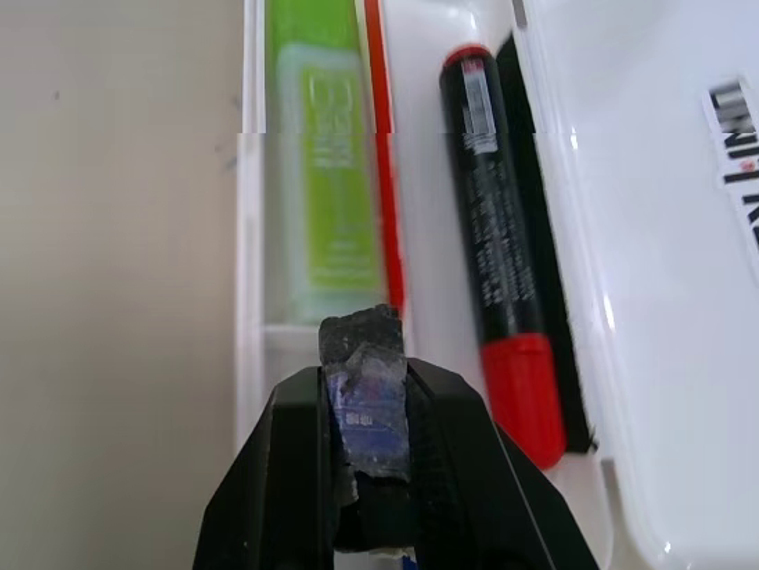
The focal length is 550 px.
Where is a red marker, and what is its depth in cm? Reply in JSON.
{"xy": [517, 357], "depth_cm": 13.7}
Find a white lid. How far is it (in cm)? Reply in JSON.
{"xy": [659, 419], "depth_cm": 13.6}
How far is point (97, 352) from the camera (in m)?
0.131
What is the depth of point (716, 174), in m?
0.136
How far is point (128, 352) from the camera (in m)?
0.134
